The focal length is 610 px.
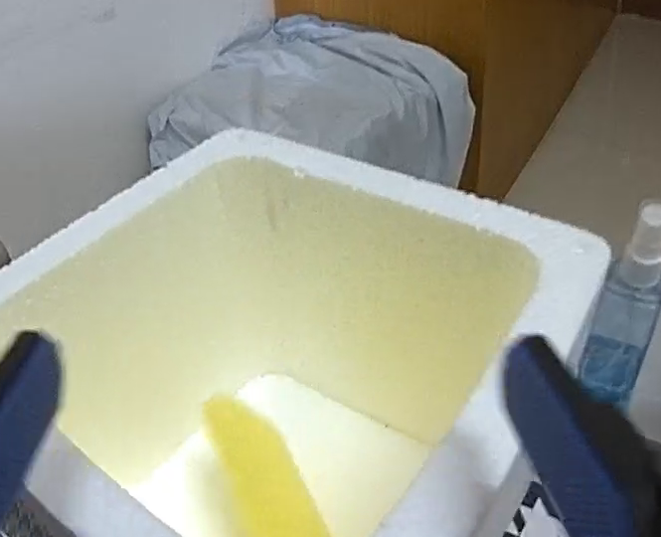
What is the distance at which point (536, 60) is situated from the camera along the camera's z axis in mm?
1698

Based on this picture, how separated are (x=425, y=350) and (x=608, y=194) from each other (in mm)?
1765

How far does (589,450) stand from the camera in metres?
0.080

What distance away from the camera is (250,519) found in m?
0.278

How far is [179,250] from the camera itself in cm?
25.5

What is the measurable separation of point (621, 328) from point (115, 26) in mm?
1141

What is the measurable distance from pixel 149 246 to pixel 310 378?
12.9cm

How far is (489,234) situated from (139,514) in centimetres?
14.4

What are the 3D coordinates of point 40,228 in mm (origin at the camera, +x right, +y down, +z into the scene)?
(-593, -69, 1151)

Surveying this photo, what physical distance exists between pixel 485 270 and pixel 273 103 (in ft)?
3.505

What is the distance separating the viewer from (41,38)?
38.96 inches

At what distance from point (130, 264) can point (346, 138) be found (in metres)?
0.904

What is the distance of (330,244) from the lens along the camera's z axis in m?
0.260

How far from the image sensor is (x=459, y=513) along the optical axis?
5.05 inches

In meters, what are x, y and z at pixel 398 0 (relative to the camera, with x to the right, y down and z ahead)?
(0.166, -0.615, 1.314)

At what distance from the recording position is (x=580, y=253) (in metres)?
0.194

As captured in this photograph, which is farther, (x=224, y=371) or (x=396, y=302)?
(x=224, y=371)

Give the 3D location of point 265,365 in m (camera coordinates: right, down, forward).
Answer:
(-0.035, 0.055, 0.338)

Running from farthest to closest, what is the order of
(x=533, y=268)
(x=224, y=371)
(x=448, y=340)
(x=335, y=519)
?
1. (x=224, y=371)
2. (x=335, y=519)
3. (x=448, y=340)
4. (x=533, y=268)

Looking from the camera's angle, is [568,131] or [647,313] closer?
[647,313]

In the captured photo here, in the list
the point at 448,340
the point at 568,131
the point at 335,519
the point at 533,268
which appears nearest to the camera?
the point at 533,268

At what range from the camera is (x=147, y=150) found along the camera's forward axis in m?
1.324

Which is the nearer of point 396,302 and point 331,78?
point 396,302
